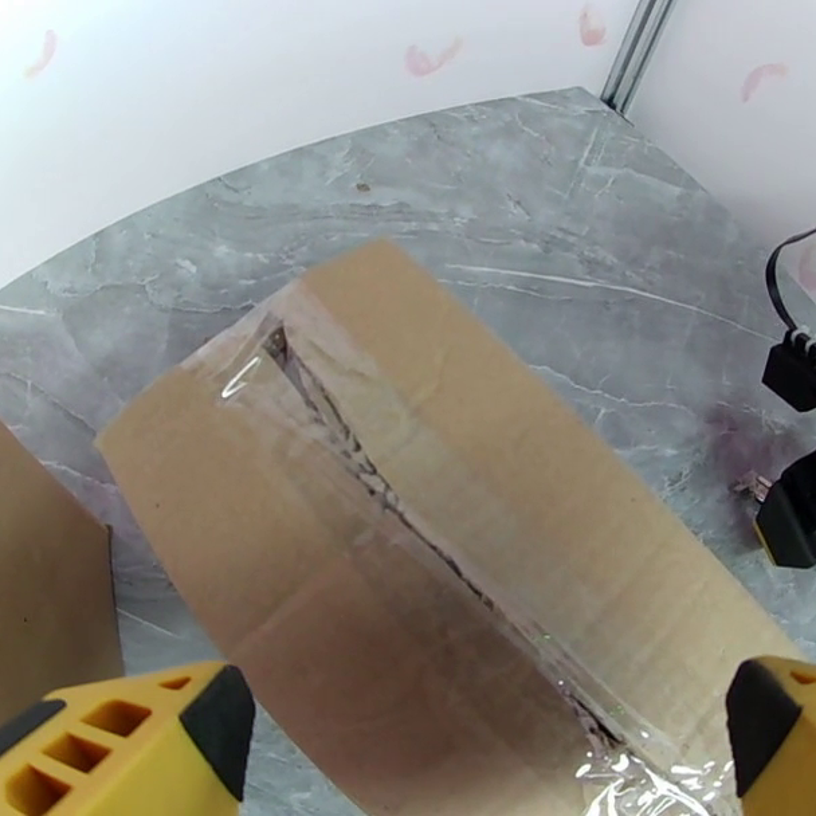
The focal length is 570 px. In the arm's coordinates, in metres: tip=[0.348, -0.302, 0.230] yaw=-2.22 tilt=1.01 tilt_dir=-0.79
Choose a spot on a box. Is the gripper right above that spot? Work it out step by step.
Box: pixel (456, 599)
Spot straight below the gripper: (459, 700)
Gap right in the image ≈ -0.001 m
Gap up in the image ≈ 0.027 m
Image right, in the arm's axes = (cos(yaw), sin(yaw)) = (cos(-2.22), sin(-2.22)) = (-0.605, -0.797)
Image up, in the arm's axes = (-sin(yaw), cos(yaw)) = (0.797, -0.605)
Move = gap right · image right + gap up · image up = -0.001 · (-0.605, -0.797) + 0.027 · (0.797, -0.605) = (0.022, -0.016) m
New position = tip + move = (0.348, -0.302) + (0.022, -0.016) = (0.370, -0.318) m
Length of the move = √(0.022² + (-0.016)²) = 0.027 m
Lined up (within 0.02 m)? 0.027 ≥ 0.02, so no
